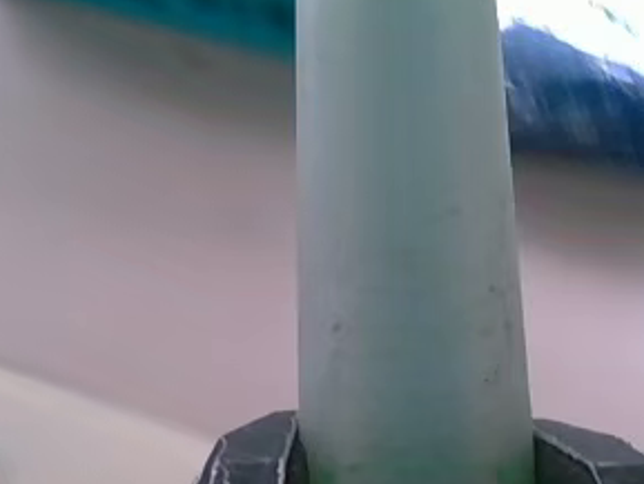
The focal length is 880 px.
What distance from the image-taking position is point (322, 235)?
91mm

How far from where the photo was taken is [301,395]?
0.290 ft

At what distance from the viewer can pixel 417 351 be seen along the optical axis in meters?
0.086

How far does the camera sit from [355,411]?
85 mm

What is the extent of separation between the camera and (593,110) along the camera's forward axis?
13.46 inches

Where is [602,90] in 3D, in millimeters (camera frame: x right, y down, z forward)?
(109, -58, 348)

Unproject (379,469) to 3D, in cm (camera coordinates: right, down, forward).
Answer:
(0.6, 2.2, 8.3)

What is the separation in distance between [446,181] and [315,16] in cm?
2.4

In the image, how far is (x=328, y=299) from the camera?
89 mm

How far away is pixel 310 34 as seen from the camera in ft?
0.322

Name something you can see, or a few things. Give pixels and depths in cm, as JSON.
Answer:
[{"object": "highlighter", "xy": [395, 215], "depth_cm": 8.9}]

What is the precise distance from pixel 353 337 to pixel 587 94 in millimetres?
280

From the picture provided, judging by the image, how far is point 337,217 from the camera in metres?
0.091

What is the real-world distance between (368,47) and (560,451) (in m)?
0.045
